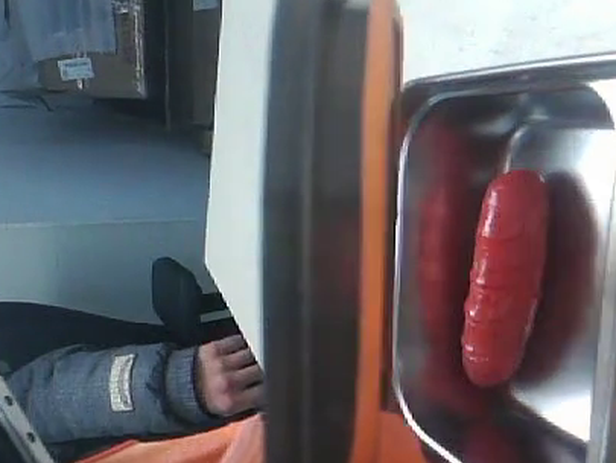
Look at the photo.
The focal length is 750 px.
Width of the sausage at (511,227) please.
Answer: 3 centimeters
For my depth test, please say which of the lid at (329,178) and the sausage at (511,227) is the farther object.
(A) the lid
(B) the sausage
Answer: (B)
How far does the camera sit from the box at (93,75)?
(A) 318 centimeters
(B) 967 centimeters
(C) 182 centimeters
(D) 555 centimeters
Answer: (C)
